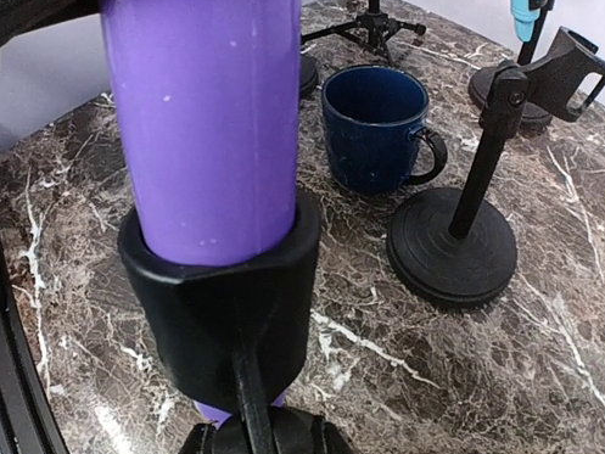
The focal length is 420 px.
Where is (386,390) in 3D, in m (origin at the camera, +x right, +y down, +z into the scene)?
(0.059, 0.110, 0.266)

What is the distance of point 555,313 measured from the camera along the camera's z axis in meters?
0.29

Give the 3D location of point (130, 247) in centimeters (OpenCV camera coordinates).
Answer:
(-3.4, 0.4, 7.7)

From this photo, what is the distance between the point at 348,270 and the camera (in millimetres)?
325

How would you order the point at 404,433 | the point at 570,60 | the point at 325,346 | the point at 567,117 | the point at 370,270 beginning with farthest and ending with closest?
the point at 370,270 → the point at 325,346 → the point at 404,433 → the point at 567,117 → the point at 570,60

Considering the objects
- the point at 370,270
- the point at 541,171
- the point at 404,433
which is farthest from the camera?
the point at 541,171

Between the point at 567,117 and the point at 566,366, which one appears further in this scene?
the point at 566,366

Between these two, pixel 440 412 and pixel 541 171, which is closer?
pixel 440 412

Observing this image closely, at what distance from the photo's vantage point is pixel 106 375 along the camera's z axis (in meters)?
0.28

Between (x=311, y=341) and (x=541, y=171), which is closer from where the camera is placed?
(x=311, y=341)

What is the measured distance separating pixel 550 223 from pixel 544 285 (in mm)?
70

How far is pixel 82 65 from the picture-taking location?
1.652 ft

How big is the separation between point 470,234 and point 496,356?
0.10 metres

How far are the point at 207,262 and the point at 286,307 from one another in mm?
21

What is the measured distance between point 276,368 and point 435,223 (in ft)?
0.85

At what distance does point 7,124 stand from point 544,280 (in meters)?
0.67

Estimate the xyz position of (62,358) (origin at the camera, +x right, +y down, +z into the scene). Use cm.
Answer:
(-18.9, 10.6, 28.3)

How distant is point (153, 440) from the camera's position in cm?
24.7

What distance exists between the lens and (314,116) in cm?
44.6

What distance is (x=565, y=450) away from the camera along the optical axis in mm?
225

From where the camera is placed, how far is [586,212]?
34.9 centimetres

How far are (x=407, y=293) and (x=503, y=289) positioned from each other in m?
0.08

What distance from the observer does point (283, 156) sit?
0.07 meters
